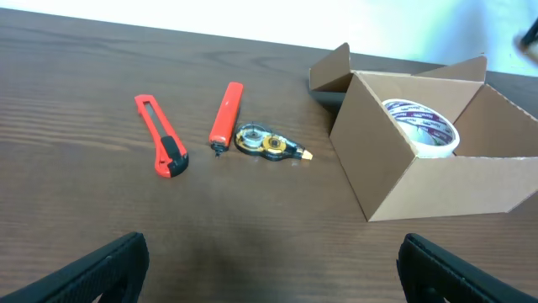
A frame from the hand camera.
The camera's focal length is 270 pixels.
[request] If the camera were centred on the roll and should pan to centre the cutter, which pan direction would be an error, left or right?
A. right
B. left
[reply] A.
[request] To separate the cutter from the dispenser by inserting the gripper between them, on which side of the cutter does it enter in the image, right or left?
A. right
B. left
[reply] A.
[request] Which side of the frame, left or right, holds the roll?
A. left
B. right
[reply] B.
